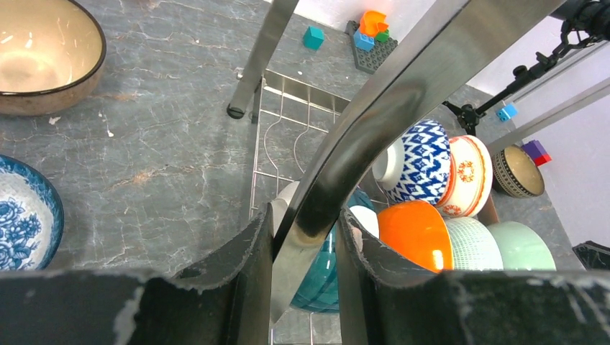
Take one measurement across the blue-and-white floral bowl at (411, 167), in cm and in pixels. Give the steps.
Physical size ~ 9.4 cm
Edges: (388, 197), (448, 142)
Size in the image = sqrt((448 - 388)**2 + (197 - 142)**2) = 81 px
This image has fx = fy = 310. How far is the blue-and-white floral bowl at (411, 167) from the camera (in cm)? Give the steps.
Depth = focal length * physical size / size in the image = 310 * 9.4 / 81 = 36.0 cm
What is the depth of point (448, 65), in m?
0.082
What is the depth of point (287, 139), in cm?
42.3
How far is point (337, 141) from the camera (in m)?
0.104
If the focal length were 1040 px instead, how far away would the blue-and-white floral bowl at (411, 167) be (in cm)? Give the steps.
Depth = focal length * physical size / size in the image = 1040 * 9.4 / 81 = 120.7 cm
